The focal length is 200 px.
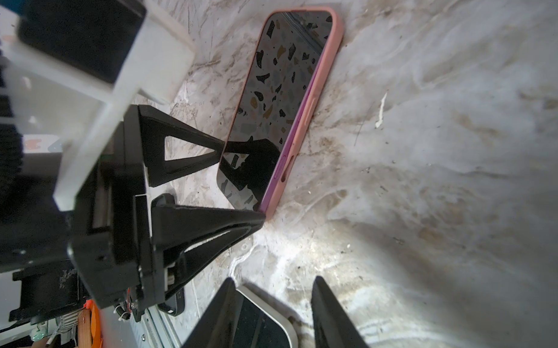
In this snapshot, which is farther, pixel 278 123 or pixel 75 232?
pixel 278 123

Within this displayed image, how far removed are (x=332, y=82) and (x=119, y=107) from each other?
0.384 feet

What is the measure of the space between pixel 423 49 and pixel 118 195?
0.566ft

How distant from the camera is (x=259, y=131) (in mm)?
162

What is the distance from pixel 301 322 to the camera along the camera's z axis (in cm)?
14.7

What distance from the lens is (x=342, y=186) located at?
129mm

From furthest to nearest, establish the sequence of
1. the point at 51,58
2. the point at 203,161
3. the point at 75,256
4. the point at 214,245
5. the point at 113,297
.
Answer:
the point at 203,161 > the point at 214,245 > the point at 113,297 > the point at 75,256 > the point at 51,58

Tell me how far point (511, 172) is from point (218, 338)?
126mm

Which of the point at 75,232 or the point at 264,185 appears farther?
the point at 264,185

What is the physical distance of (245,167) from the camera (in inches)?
6.78

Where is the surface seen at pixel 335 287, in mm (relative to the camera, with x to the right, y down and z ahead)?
(36, 68, 131)

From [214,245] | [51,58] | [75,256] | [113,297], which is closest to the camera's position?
[51,58]

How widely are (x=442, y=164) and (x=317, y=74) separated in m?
0.085

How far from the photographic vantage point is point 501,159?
0.086 meters

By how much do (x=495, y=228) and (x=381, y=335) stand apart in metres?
0.075

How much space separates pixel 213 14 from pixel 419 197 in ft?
0.873

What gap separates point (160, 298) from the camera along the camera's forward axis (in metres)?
0.114

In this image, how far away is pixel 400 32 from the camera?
0.361 ft

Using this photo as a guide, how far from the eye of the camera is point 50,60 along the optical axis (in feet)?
0.191

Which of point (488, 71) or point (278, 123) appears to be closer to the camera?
point (488, 71)

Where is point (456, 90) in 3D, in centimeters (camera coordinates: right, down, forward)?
(8.2, -3.6, 9.5)

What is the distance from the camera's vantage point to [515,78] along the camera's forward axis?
8.4 cm

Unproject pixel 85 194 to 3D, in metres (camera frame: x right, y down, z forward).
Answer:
(-0.088, 0.009, 0.090)
